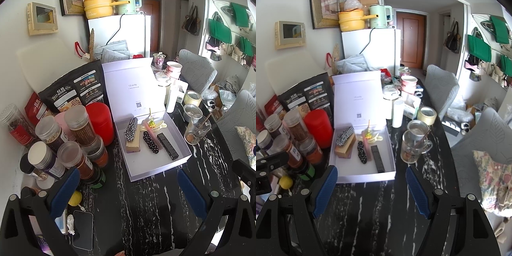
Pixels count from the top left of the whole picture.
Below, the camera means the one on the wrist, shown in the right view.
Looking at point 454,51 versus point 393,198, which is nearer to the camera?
point 393,198

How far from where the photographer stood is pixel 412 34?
2869 mm

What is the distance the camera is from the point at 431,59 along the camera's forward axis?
9.437 ft

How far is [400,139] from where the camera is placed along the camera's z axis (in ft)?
1.761

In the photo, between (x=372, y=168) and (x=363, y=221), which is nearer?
(x=363, y=221)

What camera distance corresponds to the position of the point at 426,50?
296.3 cm

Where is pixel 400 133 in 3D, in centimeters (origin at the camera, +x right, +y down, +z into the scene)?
(7.8, 2.2, 56.5)

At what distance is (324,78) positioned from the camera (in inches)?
17.06

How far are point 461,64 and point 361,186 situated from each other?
2067 mm

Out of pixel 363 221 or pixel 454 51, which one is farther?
pixel 454 51

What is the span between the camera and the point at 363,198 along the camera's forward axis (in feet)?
1.138

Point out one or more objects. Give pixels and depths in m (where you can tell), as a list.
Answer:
- black stick [380,159]: 0.435 m
- open white box [387,150]: 0.486 m
- glass mug [412,150]

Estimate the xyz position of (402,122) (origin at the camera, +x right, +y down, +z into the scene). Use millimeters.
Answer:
(94, -26, 615)

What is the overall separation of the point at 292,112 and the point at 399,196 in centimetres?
44.8

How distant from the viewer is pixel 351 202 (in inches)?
13.19

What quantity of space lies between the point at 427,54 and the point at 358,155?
149.25 inches

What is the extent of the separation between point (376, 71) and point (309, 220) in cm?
55.7

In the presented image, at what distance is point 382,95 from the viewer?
53.9 cm
